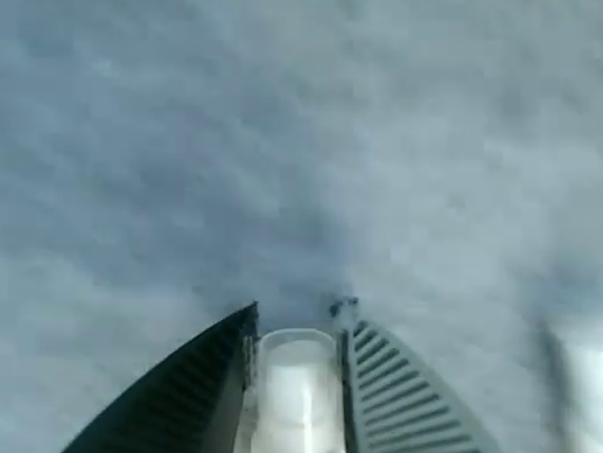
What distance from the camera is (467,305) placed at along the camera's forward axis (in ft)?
0.407

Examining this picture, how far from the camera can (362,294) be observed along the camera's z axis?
0.124 metres

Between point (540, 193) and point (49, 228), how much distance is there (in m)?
0.108

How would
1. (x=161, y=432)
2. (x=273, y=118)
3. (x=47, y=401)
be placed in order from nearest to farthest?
(x=161, y=432), (x=273, y=118), (x=47, y=401)

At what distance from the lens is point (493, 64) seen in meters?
0.104

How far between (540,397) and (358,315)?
0.051 metres

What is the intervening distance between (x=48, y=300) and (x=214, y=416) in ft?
0.188

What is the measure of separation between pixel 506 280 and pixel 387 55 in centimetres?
5.7

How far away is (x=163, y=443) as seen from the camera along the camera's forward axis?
8.6cm

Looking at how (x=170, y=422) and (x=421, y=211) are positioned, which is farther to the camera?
(x=421, y=211)

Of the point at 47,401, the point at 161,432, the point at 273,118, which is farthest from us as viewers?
the point at 47,401

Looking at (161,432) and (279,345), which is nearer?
(161,432)

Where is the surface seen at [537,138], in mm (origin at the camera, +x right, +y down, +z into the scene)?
(47, -18, 110)

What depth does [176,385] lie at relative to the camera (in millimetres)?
100

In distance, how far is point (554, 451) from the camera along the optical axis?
14.0 centimetres

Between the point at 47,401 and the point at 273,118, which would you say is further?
the point at 47,401

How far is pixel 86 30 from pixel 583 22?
0.094 meters

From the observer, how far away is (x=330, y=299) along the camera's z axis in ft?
0.407

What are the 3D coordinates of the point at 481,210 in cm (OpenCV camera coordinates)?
(3.9, -0.3, 11.6)

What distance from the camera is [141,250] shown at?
0.394 feet

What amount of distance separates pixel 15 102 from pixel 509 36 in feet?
0.324

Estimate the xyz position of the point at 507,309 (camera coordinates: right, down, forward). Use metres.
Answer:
(0.048, 0.019, 0.125)

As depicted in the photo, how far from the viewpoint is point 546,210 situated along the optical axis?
0.115 meters
